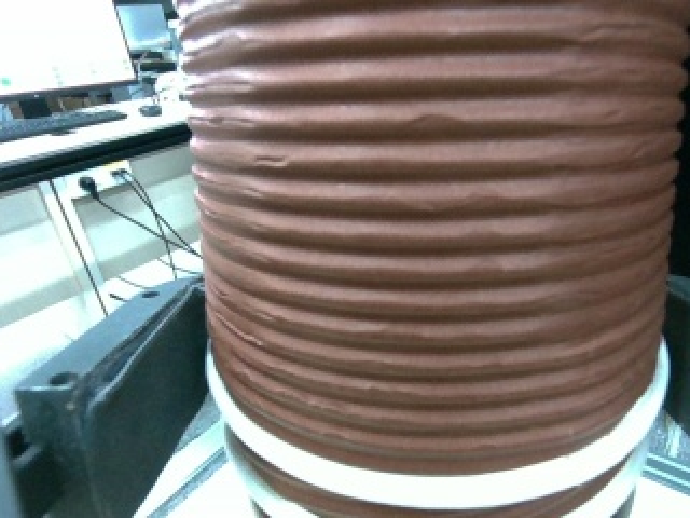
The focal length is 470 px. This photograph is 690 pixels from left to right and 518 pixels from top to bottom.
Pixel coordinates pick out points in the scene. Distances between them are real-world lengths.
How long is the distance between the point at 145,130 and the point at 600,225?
1039 millimetres

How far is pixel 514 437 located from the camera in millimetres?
51

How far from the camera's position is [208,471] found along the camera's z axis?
411mm

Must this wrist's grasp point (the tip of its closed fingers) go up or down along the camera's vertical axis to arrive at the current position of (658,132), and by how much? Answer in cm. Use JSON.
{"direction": "up", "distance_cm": 2.1}

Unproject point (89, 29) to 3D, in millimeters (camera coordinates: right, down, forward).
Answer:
(-801, -726, 1548)

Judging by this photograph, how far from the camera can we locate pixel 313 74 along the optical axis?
44 mm

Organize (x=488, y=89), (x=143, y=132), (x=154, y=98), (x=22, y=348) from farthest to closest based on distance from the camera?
(x=154, y=98) → (x=22, y=348) → (x=143, y=132) → (x=488, y=89)

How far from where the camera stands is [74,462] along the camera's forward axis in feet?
0.204

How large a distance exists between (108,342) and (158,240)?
1564mm

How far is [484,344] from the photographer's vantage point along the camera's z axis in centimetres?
4.7

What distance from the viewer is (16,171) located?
807 mm

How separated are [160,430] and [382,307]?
0.164ft

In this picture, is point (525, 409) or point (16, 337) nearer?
point (525, 409)

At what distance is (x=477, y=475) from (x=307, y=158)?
0.131 feet

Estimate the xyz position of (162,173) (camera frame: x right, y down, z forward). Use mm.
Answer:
(-557, -263, 1498)

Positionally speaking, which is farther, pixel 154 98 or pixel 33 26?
pixel 154 98

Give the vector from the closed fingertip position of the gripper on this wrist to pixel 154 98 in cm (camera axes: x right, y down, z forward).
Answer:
(-68.6, -57.3, 159.6)

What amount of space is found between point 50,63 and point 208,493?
5.172 ft

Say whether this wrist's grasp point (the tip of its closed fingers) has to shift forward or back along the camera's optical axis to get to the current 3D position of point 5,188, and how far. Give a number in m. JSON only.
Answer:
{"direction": "forward", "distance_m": 0.684}

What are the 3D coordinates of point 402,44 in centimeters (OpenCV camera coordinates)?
(0.5, -1.9, 4.0)

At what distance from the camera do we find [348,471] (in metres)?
0.055

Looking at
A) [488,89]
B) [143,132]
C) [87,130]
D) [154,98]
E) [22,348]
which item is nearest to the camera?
[488,89]

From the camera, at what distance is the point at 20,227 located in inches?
49.82

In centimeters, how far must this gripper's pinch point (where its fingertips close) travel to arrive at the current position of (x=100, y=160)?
93.3

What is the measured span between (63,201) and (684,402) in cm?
147.9

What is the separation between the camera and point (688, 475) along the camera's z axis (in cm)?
33.2

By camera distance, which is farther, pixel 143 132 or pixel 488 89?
pixel 143 132
